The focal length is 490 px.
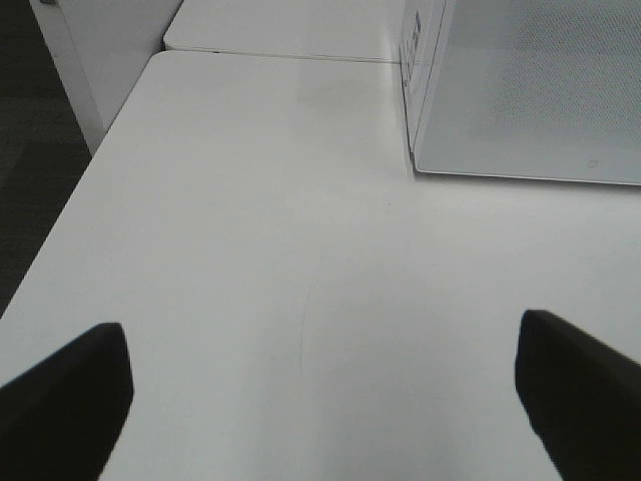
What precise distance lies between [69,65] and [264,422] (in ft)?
1.311

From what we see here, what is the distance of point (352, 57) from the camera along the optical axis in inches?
26.81

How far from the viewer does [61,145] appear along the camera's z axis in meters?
1.523

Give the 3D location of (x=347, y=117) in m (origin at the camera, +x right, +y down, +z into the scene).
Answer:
(0.034, -0.120, 0.589)

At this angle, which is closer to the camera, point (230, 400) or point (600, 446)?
point (600, 446)

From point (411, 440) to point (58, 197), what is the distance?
1313 millimetres

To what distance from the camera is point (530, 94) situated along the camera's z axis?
432 mm

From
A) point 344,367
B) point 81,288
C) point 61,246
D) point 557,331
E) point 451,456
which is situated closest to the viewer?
point 557,331

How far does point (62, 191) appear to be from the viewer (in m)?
1.390

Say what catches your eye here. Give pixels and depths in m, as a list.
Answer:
- table [251,230]: 0.467 m

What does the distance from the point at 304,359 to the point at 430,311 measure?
0.112 metres

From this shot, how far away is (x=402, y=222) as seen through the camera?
47.7cm

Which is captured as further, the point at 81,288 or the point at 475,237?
the point at 475,237

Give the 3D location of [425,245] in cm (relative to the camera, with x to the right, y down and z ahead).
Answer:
(9.9, 2.4, 45.8)

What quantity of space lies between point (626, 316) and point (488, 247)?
0.120m

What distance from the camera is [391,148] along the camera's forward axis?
1.810ft

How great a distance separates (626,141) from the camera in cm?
46.0

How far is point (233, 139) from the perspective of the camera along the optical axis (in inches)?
21.98
